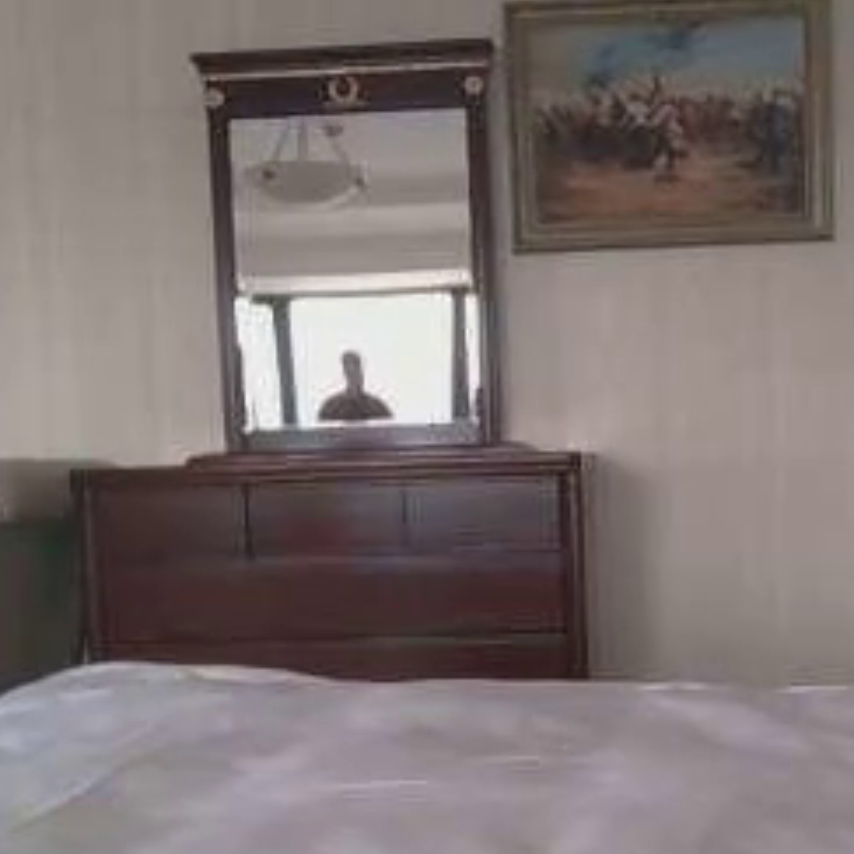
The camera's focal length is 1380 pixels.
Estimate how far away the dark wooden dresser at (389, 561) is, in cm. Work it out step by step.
True span ~ 113.6 cm
Edge pixels: (85, 561), (582, 561)
Span in pixels = 582 - 85 = 497 px
Distance = focal length * true span / span in pixels = 1380 * 113.6 / 497 = 315.4 cm
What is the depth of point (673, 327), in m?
3.483
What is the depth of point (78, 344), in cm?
354.5
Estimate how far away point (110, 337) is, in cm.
353.9
